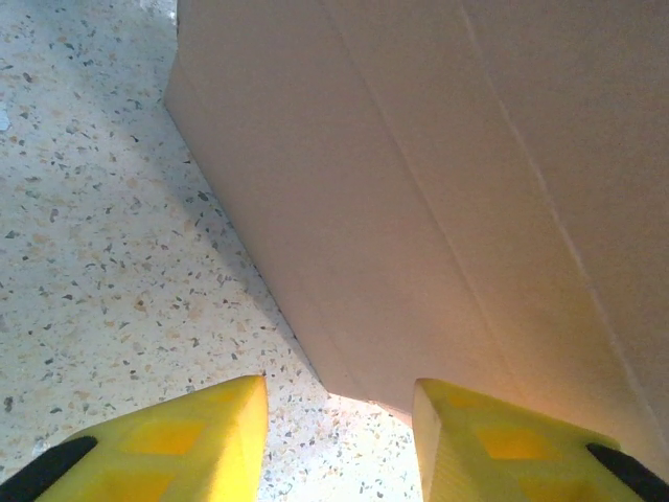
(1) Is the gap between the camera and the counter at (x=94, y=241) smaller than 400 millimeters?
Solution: yes
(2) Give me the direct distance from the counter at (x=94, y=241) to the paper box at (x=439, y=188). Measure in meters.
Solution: 0.131 meters
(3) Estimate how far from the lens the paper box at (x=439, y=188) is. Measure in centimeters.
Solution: 7.2 centimeters
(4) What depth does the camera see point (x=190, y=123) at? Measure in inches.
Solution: 6.3 inches
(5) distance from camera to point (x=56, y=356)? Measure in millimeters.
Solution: 134 millimeters
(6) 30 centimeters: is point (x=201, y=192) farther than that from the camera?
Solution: no
